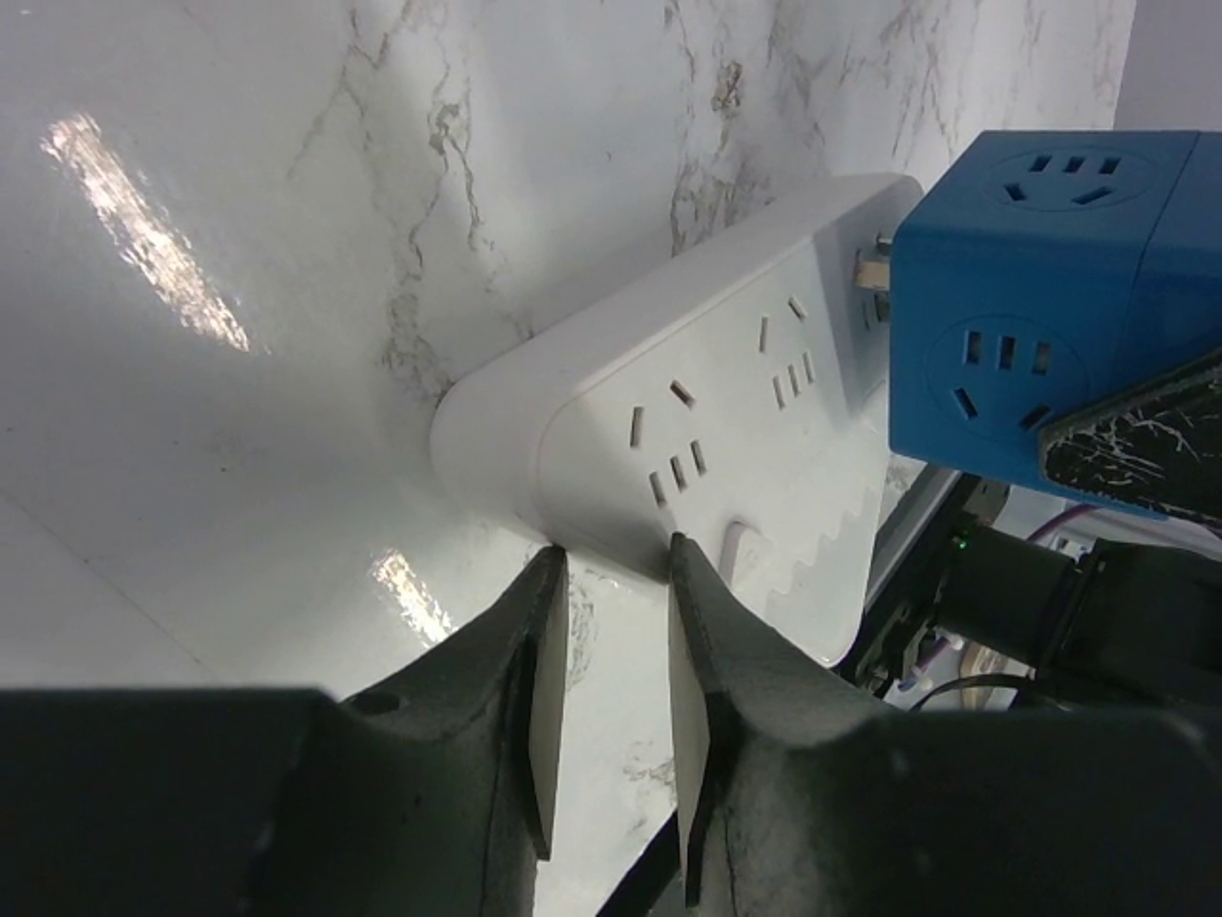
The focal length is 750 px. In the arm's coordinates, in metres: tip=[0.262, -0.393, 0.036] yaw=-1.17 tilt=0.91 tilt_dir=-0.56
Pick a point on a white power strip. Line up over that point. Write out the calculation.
White power strip: pixel (707, 405)
Going straight down, the gripper lands at: (613, 554)
Gap right in the picture ≈ 0.023 m
Gap up in the picture ≈ 0.026 m
Picture right, in the arm's axes = (cos(yaw), sin(yaw)) = (cos(-1.17), sin(-1.17)) = (0.390, -0.921)
Picture up, in the arm's axes = (-sin(yaw), cos(yaw)) = (0.921, 0.390)
Move = gap right * picture right + gap up * picture up = 0.023 * (0.390, -0.921) + 0.026 * (0.921, 0.390) = (0.033, -0.011) m
New position = tip + move = (0.262, -0.393) + (0.033, -0.011) = (0.295, -0.404) m
Length of the move = sqrt(0.033^2 + (-0.011)^2) = 0.035 m
Lined up before the move (within 0.02 m)? 0.035 >= 0.02, so no
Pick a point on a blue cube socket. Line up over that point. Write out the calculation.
Blue cube socket: pixel (1058, 262)
Going straight down, the gripper lands at: (613, 554)
Gap right in the picture ≈ 0.057 m
Gap up in the picture ≈ 0.056 m
Picture right, in the arm's axes = (cos(yaw), sin(yaw)) = (cos(-1.17), sin(-1.17)) = (0.390, -0.921)
Picture up, in the arm's axes = (-sin(yaw), cos(yaw)) = (0.921, 0.390)
Move = gap right * picture right + gap up * picture up = 0.057 * (0.390, -0.921) + 0.056 * (0.921, 0.390) = (0.074, -0.031) m
New position = tip + move = (0.262, -0.393) + (0.074, -0.031) = (0.336, -0.424) m
Length of the move = sqrt(0.074^2 + (-0.031)^2) = 0.080 m
Lined up before the move (within 0.02 m)? 0.080 >= 0.02, so no
